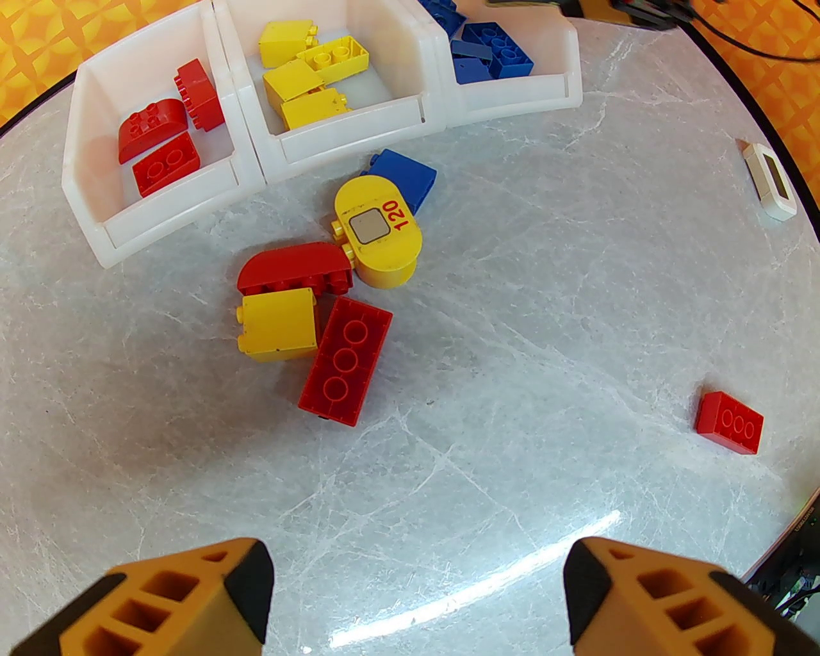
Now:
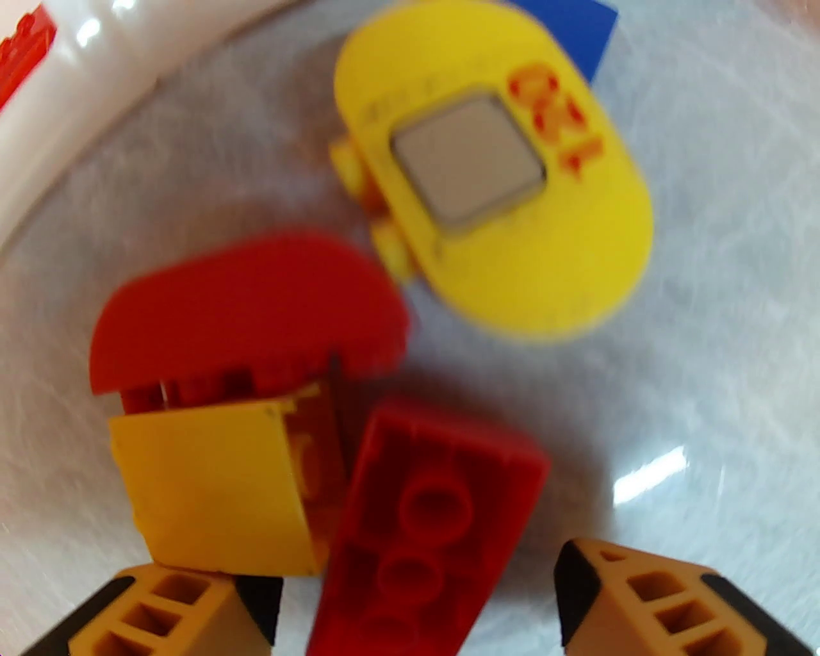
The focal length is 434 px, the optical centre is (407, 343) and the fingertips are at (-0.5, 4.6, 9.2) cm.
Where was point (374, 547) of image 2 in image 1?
[333, 346]
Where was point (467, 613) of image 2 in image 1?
[366, 377]
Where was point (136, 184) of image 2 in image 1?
[239, 227]
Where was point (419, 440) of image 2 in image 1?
[351, 307]
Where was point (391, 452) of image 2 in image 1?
[341, 312]
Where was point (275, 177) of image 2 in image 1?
[303, 233]
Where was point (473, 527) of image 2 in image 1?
[368, 340]
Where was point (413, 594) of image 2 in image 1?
[346, 368]
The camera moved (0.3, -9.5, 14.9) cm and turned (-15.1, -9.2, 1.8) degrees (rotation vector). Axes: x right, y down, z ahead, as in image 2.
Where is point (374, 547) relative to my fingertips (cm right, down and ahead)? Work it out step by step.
Same point in image 1: (333, 346)
Lens distortion: small
Without the rotation = (333, 346) rotated by (15.1, 9.2, -1.8) degrees = (401, 231)
Shift in y = 231 - 547 = -316 px
Pixels from centre = 231 - 343 = -112 px
Depth = (focal length * move down - pixels from centre * move ahead) / shift = (434 * (-9.5) - (-112) * 14.9) / (-316) = (-4123 - (-1668.8)) / (-316) = -2454.2 / (-316) = 7.8 cm
Right of the camera ~ -0.6 cm
Down from the camera ~ 4.0 cm
Offset = (right, down, depth) - fingertips = (-0.6, 4.0, 7.8) - (-0.5, 4.6, 9.2) = (-0.1, -0.6, -1.4) cm
Would the fingertips close on that exact spot? maybe
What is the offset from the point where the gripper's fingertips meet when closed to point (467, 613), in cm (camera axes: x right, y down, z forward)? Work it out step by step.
Same point in image 1: (366, 377)
Lens distortion: too large to triangulate
Estimated depth ~ 7.2 cm
Right of the camera ~ 1.2 cm
Down from the camera ~ 5.4 cm
Offset = (right, down, depth) - fingertips = (1.2, 5.4, 7.2) - (-0.5, 4.6, 9.2) = (1.7, 0.8, -2.0) cm
Would the fingertips close on that exact spot? yes
